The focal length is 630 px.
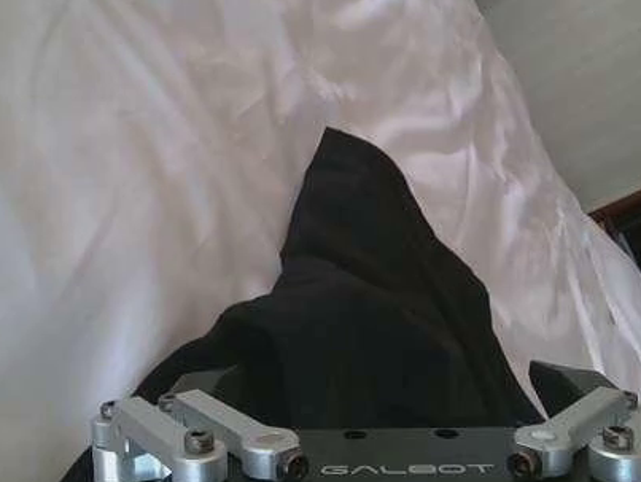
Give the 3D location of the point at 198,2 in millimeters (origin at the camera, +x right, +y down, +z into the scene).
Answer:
(-65, -127, 334)

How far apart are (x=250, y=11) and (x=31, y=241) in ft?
0.786

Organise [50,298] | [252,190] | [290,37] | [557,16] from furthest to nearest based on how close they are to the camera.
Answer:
[557,16] → [290,37] → [252,190] → [50,298]

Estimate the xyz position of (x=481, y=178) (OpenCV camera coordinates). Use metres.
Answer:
(0.181, -0.070, 0.695)

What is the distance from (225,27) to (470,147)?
0.452 metres

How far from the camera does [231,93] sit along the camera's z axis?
0.333 metres

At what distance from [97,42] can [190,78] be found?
5.4 cm

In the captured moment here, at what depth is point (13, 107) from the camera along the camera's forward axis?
0.697ft

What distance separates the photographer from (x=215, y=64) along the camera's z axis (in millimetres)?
328

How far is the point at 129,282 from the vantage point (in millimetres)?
222

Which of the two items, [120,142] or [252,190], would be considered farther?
[252,190]

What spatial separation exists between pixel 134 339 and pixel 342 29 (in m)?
0.416

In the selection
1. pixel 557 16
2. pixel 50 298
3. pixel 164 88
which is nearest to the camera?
pixel 50 298

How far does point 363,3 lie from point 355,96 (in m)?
0.161

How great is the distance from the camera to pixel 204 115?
0.988ft

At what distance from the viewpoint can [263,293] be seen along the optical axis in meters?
0.288

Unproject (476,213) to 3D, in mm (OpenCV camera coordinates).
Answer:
(158, -28, 629)

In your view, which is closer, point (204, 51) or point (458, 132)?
point (204, 51)

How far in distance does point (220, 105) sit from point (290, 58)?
0.374ft

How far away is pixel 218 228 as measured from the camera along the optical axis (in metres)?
0.280

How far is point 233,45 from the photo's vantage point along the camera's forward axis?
1.157 ft

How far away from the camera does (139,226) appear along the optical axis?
0.777ft
